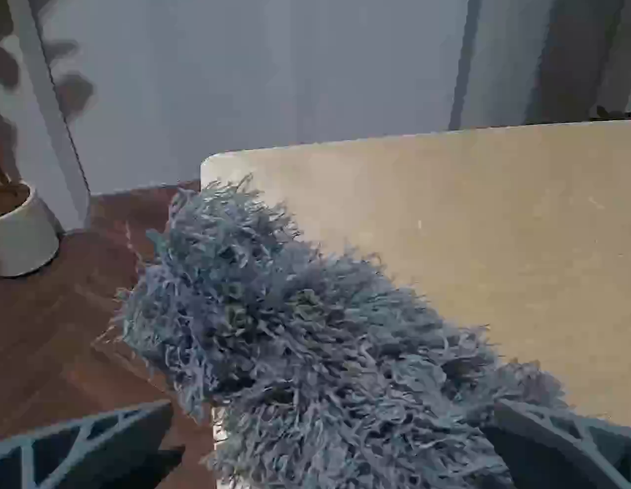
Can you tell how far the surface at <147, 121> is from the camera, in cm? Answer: About 163.5 centimeters.
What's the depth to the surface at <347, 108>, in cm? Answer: About 158.3 centimeters.
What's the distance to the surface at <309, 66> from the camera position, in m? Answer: Depth: 1.472 meters.
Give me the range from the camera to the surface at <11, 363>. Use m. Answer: I'd say 1.160 meters.
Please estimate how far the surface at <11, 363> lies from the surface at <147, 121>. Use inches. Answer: About 34.6 inches apart.
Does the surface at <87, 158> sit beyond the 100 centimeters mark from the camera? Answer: yes
